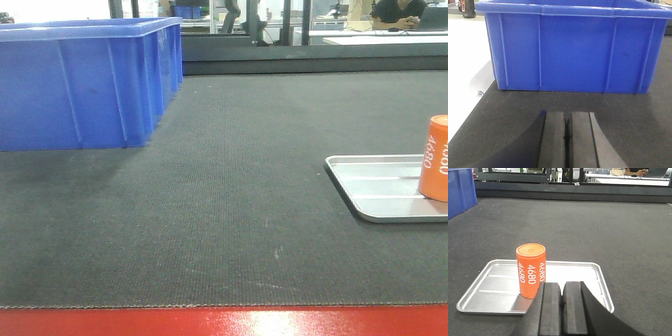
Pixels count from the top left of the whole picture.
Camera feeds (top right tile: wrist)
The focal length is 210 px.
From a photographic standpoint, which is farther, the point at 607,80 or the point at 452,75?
the point at 452,75

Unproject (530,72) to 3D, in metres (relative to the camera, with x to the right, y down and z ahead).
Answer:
(-0.057, -0.023, 0.421)

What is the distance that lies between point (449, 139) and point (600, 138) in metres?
0.283

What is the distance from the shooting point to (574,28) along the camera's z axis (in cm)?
38.1

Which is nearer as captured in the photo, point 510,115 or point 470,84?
point 510,115

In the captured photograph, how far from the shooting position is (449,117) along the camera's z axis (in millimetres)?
359

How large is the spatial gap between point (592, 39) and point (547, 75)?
0.112 meters

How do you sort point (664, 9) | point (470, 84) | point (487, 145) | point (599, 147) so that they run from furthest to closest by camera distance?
1. point (470, 84)
2. point (664, 9)
3. point (487, 145)
4. point (599, 147)

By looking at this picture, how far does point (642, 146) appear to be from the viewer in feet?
1.013

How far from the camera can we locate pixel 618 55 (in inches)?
16.03

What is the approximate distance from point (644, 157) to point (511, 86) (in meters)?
0.273

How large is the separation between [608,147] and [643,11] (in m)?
0.338

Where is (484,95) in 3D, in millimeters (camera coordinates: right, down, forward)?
(-148, 22, 424)

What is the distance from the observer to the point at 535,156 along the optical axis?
7.5 cm

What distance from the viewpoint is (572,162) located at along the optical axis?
7.6 centimetres

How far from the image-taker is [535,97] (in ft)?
1.376

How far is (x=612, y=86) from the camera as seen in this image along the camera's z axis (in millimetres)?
438
